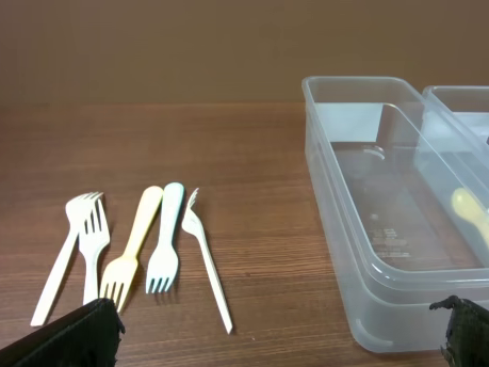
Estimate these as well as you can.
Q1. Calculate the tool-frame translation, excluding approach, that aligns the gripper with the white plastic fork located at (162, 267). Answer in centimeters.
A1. It's 10.6 cm left and 11.7 cm down.

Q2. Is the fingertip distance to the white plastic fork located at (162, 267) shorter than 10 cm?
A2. no

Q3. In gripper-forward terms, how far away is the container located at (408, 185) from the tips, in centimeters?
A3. About 31.1 cm, forward only.

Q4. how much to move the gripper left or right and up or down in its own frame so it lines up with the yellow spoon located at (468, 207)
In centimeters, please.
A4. The gripper should go 17.5 cm right and 8.5 cm down.

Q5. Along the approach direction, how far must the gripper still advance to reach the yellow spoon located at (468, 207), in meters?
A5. 0.220 m from the fingertips.

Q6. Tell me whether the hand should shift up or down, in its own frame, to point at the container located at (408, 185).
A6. To aim directly at the container located at (408, 185), the end effector must shift, in its own frame, down.

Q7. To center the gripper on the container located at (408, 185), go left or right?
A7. I'd say right.

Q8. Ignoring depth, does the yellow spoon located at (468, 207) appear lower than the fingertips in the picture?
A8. No.

